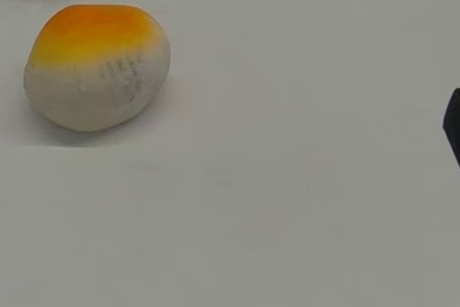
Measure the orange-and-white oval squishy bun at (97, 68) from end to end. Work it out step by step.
True size ≈ 6.0 cm
Edges: (26, 68), (168, 68)
Apparent size = 168 - 26 = 142 px
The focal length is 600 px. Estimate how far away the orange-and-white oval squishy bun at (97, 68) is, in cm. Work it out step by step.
Distance from the camera = focal length · true size / apparent size = 600 · 6.0 / 142 = 25.4 cm
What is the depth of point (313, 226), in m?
0.221
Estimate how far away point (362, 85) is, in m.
0.282
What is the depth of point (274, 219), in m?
0.223
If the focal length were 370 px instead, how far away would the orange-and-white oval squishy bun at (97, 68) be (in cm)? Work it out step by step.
Distance from the camera = focal length · true size / apparent size = 370 · 6.0 / 142 = 15.6 cm
